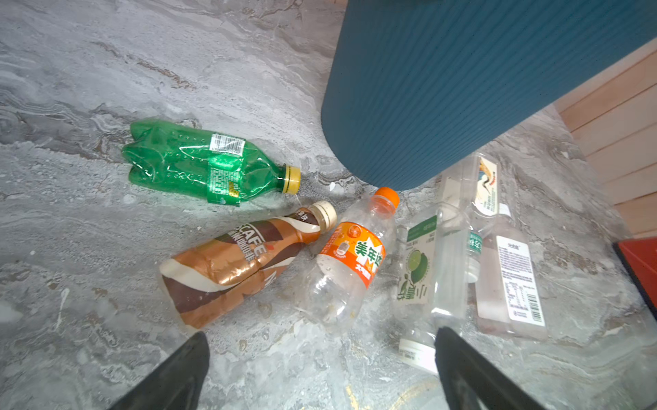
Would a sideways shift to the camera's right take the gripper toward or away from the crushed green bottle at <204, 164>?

away from

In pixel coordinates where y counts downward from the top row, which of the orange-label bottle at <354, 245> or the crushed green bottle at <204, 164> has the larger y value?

the orange-label bottle

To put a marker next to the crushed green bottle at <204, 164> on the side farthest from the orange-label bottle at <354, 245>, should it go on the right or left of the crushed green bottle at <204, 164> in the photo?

left

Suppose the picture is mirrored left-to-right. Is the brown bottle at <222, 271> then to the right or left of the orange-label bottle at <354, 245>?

right

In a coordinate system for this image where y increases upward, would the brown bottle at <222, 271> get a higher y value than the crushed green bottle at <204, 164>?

no

